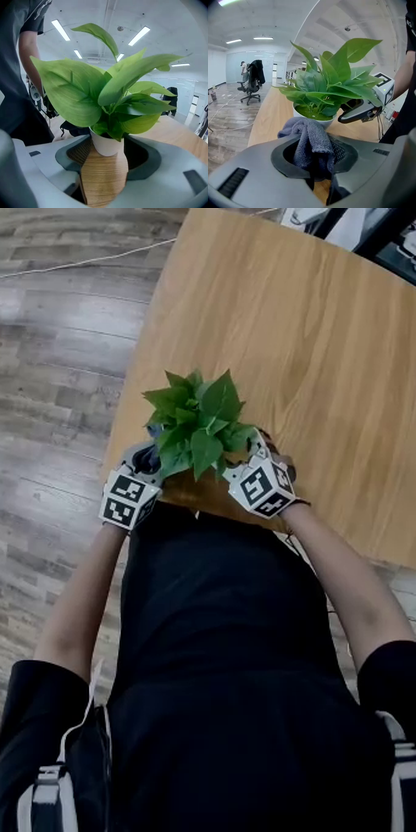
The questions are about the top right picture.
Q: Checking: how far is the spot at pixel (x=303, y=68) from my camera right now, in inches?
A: 30 in
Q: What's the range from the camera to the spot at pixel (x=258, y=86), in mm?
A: 1376 mm
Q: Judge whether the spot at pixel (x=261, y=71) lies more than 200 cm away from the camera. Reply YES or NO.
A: NO
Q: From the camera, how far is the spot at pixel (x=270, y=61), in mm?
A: 3388 mm
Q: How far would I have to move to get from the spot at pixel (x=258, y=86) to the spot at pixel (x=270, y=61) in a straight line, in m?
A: 3.60 m
